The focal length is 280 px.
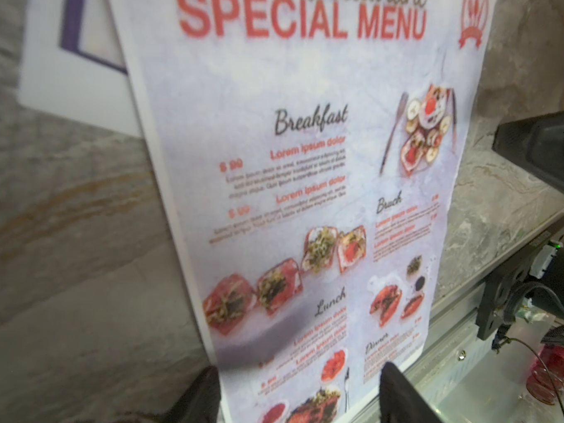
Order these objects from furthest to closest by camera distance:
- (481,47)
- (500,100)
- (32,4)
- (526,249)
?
(526,249) > (500,100) > (481,47) > (32,4)

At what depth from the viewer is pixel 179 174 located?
6.9cm

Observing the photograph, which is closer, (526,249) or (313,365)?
(313,365)

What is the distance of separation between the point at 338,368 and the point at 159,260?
0.106 meters

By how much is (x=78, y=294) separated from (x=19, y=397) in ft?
0.086

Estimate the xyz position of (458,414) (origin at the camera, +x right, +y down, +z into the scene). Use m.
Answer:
(0.209, 0.224, 0.310)

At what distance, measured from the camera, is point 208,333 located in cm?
8.8

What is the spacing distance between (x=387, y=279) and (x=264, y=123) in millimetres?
98

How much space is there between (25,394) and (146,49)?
0.255 feet

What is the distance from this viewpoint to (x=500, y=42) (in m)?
0.125

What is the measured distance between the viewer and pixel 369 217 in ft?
0.369

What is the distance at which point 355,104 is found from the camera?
91 millimetres

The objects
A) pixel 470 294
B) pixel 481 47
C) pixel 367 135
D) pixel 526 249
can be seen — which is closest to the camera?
pixel 367 135

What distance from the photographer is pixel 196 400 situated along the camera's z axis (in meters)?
0.077

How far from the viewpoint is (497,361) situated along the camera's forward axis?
1.077ft

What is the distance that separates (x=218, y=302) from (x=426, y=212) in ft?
0.353

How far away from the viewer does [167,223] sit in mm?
72

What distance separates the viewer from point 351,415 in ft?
0.520

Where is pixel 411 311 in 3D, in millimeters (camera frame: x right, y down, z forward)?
(77, 56, 161)

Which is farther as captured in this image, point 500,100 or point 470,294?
point 470,294

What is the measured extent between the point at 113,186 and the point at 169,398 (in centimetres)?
6.5

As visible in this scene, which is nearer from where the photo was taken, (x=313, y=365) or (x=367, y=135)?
(x=367, y=135)

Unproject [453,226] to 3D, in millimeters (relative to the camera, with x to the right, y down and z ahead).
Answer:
(101, 8, 158)
